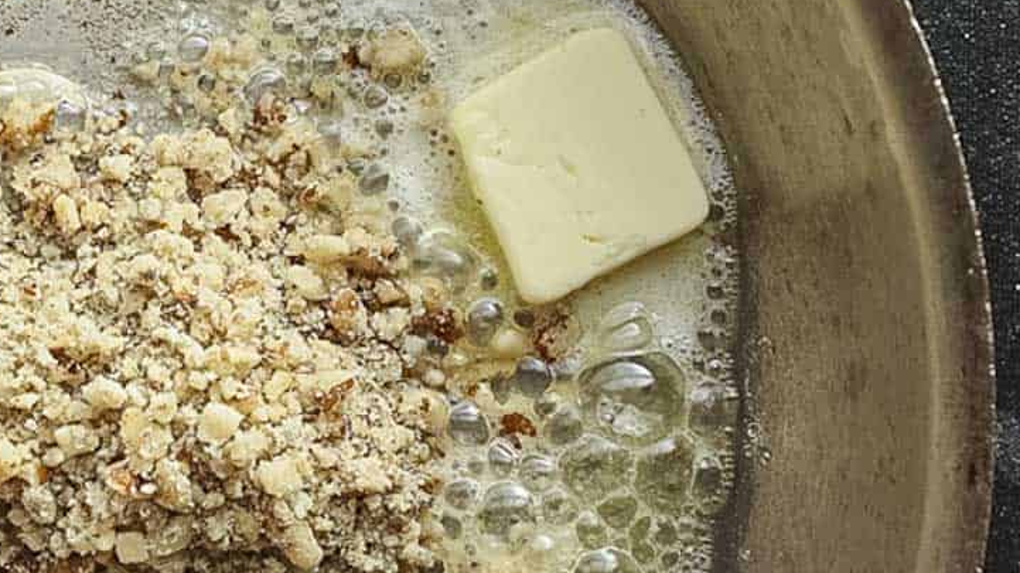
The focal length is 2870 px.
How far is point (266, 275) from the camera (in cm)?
43.6
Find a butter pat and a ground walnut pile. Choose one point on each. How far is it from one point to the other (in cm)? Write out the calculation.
Butter pat: at (577, 164), depth ≈ 43.7 cm
Ground walnut pile: at (122, 384), depth ≈ 42.5 cm
Offset across the image ≈ 7.7 cm
Depth offset = 43.7 - 42.5 = 1.2 cm
Distance = √(offset across the image² + depth offset²) = √(7.7² + 1.2²) = 7.8 cm
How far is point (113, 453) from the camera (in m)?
0.424
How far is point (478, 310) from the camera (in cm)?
44.5
